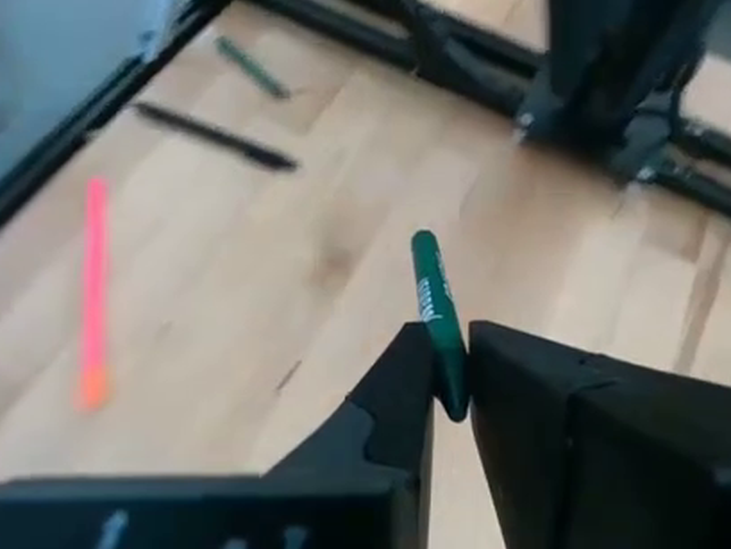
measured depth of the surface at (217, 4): 53 centimetres
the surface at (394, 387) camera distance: 8 centimetres
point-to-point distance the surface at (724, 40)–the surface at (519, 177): 196 centimetres
